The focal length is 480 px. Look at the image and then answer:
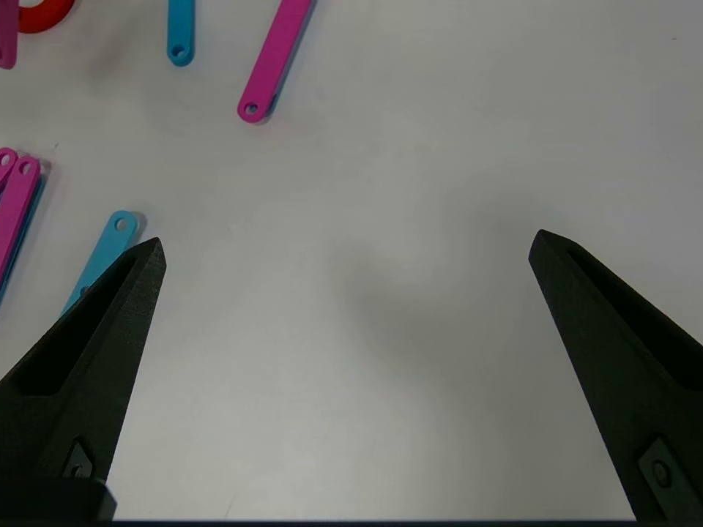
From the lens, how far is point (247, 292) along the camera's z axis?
301 mm

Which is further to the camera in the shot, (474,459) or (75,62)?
(75,62)

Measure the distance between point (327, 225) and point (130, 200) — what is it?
0.461ft

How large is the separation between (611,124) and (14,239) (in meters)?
0.402

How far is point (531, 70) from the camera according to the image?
323 millimetres

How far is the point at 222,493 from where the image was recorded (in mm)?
274

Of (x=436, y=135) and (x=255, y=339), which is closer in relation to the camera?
(x=255, y=339)

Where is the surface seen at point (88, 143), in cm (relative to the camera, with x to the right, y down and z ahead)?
(-19.3, -8.8, 33.3)

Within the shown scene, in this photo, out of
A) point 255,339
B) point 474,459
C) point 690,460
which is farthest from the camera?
point 255,339

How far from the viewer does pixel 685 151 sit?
12.02 inches

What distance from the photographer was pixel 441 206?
306 millimetres

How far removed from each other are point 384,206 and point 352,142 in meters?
0.050

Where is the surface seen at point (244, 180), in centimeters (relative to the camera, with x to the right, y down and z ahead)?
(-7.3, -5.6, 31.8)

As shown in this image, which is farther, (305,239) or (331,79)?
(331,79)

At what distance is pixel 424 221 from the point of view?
0.305 m

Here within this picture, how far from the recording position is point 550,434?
272 mm

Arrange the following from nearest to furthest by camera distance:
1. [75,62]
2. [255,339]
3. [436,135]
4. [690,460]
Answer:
1. [690,460]
2. [255,339]
3. [436,135]
4. [75,62]

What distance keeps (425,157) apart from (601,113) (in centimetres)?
11.2

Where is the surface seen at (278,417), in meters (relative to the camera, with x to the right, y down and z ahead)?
(-0.044, 0.092, 0.282)

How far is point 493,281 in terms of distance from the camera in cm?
29.4

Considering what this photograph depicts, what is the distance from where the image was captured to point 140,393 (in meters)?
0.290

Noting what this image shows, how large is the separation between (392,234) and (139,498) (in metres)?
0.225

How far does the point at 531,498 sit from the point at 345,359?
125 millimetres
